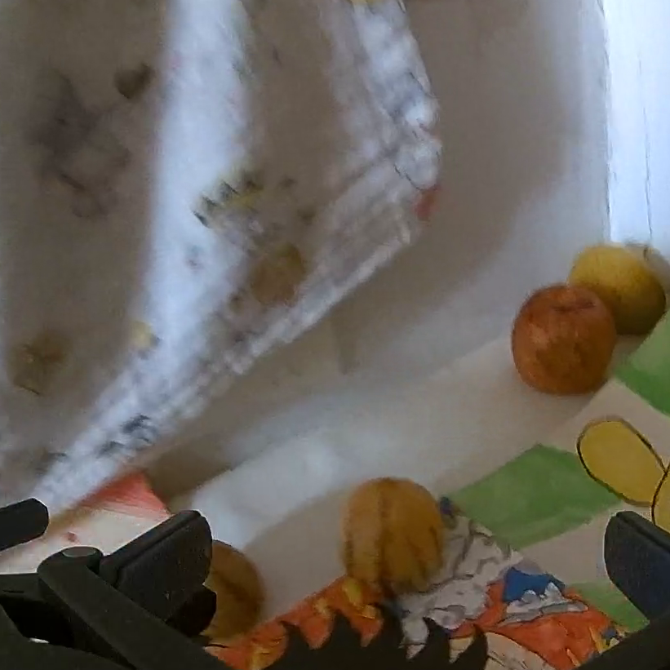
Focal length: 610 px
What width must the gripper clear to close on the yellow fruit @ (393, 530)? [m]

Measured across, the yellow fruit @ (393, 530) comes to 0.044 meters.

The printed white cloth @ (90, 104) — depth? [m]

The z-distance from the camera to the printed white cloth @ (90, 104) is 0.223 meters.

